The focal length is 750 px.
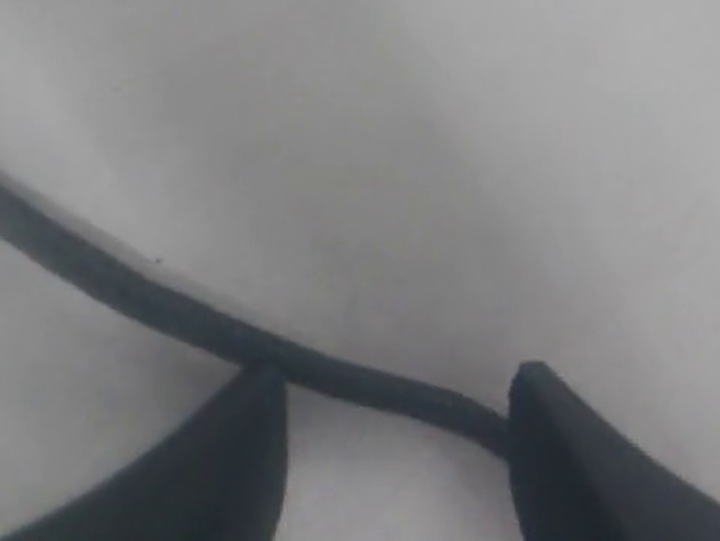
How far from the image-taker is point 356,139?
135 mm

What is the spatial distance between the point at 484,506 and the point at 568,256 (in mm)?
52

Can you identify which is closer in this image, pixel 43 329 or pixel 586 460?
pixel 586 460

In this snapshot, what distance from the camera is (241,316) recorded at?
0.447 ft

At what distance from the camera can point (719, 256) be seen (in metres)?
0.153

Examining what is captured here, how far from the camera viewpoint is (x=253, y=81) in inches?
5.12

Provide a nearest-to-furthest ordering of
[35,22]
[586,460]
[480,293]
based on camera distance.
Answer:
[586,460]
[35,22]
[480,293]

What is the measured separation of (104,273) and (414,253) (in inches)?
2.13

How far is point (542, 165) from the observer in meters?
0.142

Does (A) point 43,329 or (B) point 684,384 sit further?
(B) point 684,384

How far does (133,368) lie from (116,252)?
20 millimetres

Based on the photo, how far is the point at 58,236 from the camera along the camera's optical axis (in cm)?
12.6

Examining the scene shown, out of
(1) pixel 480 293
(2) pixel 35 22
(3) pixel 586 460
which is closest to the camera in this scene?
(3) pixel 586 460

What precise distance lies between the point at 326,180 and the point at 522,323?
0.048 metres

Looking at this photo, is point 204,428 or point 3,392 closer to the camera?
point 204,428

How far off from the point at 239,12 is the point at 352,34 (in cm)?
2.0

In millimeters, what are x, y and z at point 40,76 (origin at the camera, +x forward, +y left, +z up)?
(125, 52, 32)

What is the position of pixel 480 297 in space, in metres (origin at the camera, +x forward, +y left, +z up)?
(0.143, -0.023, -0.005)

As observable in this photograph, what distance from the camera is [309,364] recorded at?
0.137 meters

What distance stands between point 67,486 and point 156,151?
59mm

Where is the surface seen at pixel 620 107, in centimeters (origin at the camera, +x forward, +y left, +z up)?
(14.3, -5.1, 3.2)

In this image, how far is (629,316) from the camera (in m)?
0.150

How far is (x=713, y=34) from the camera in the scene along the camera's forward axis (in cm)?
14.4
